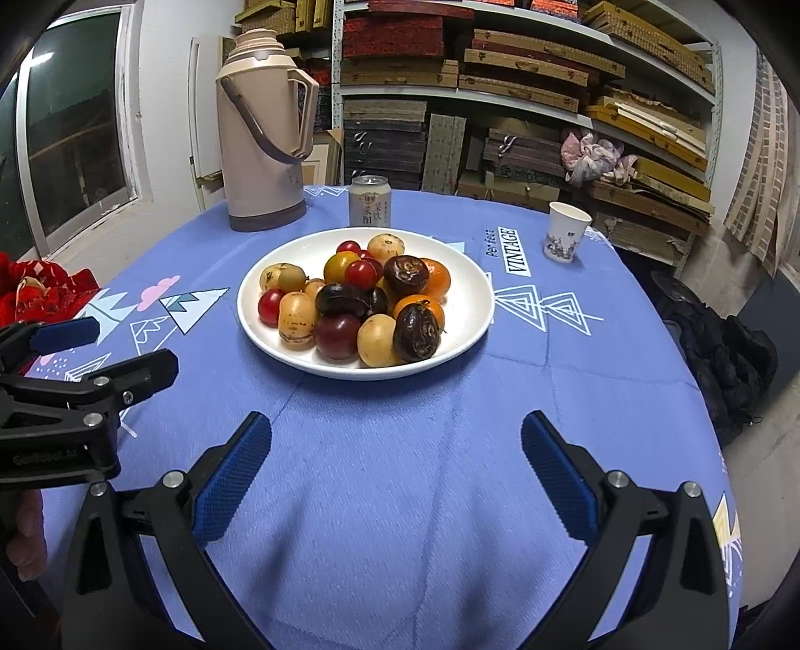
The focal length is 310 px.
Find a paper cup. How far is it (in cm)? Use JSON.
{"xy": [565, 232], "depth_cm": 40.0}
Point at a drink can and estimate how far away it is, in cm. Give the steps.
Position in the image: (369, 200)
Edge pixels: (349, 201), (391, 201)
Size in the image = 391 - 349 = 42 px
Real size ≈ 6.1 cm
Depth = focal length * real size / size in the image = 310 * 6.1 / 42 = 45.0 cm
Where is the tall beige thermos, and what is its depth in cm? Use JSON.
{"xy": [263, 130], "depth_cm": 37.3}
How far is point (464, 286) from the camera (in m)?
0.331
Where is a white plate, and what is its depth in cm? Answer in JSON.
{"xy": [470, 305], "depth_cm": 30.7}
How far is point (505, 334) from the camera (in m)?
0.298
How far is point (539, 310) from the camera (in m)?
0.333
